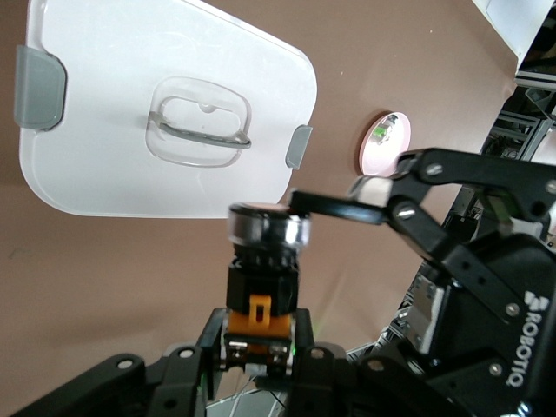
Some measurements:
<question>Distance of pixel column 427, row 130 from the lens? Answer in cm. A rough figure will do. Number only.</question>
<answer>98</answer>
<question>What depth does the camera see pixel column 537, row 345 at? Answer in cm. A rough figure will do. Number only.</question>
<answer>13</answer>
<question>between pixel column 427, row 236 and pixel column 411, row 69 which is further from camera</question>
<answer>pixel column 411, row 69</answer>
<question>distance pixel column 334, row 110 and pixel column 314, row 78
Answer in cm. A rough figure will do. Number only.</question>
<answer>28</answer>
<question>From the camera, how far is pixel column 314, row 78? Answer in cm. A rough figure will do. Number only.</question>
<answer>45</answer>
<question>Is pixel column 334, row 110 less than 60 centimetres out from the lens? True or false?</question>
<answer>False</answer>
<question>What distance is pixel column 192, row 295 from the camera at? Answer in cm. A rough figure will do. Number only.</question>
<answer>70</answer>
